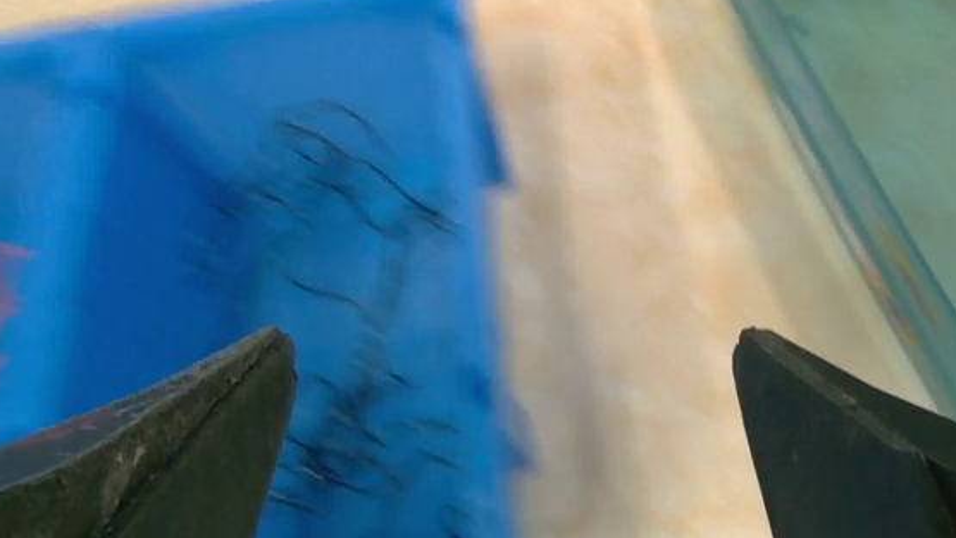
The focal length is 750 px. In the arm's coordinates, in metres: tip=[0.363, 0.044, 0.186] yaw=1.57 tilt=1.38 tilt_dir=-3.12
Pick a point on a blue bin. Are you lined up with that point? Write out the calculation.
Blue bin: pixel (229, 156)
Going straight down, the gripper lands at: (583, 499)
Offset right in the picture ≈ -0.160 m
Offset up in the picture ≈ 0.152 m
Picture right, in the arm's axes = (cos(yaw), sin(yaw)) = (cos(1.57), sin(1.57)) = (0.001, 1.000)
Picture up, in the arm's axes = (-sin(yaw), cos(yaw)) = (-1.000, 0.001)
Move = offset right × picture right + offset up × picture up = -0.160 × (0.001, 1.000) + 0.152 × (-1.000, 0.001) = (-0.152, -0.160) m
Goal = tip + move = (0.363, 0.044) + (-0.152, -0.160) = (0.211, -0.116) m
Distance to move = √((-0.152)² + (-0.160)²) = 0.221 m
Lined up (within 0.02 m)? 0.221 ≥ 0.02, so no
